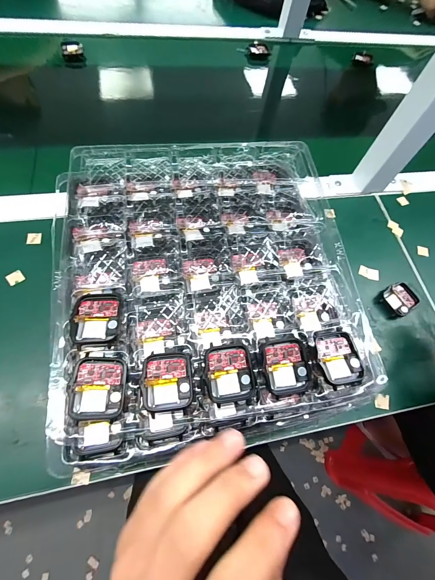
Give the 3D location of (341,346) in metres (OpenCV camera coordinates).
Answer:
(0.109, 0.050, 0.241)

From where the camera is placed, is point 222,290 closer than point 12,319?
Yes

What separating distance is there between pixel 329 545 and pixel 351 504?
135 millimetres

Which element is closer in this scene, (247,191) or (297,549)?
(247,191)

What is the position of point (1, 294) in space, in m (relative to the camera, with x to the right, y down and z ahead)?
(-0.260, 0.005, 0.331)

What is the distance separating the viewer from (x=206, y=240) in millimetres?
273

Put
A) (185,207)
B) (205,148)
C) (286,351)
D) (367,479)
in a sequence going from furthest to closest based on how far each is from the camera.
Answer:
(367,479), (205,148), (185,207), (286,351)

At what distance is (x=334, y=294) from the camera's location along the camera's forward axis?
26.0 centimetres

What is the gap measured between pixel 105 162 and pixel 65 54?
1.220 feet

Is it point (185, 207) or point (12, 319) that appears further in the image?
point (12, 319)

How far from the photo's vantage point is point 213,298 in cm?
24.6

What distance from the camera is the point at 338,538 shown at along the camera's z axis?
33.05 inches

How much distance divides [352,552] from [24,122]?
1.782 m

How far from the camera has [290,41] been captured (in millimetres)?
612

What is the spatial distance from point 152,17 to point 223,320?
2.900ft

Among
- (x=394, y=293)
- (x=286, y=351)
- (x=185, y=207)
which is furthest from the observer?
(x=394, y=293)

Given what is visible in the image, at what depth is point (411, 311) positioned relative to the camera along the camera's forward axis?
0.354 metres

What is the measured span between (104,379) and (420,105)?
17.33 inches

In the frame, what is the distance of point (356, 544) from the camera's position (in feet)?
2.775

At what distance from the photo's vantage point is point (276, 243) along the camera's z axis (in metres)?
0.277

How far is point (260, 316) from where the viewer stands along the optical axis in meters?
0.247

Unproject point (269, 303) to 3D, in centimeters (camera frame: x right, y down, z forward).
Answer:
(4.7, 1.3, 25.1)

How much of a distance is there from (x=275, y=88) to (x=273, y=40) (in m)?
0.097
